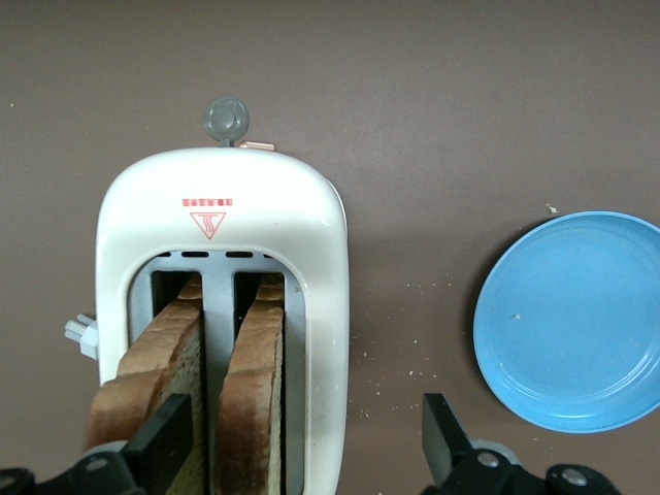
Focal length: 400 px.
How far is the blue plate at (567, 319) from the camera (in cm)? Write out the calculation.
Physical size ≈ 19.3 cm
Edges: (567, 216), (567, 431)
Size in pixels = 431 - 216 = 215 px
Distance = focal length × physical size / size in pixels = 400 × 19.3 / 215 = 35.9 cm
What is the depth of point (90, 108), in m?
0.338
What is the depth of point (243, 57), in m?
0.334
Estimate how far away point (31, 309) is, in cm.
36.1
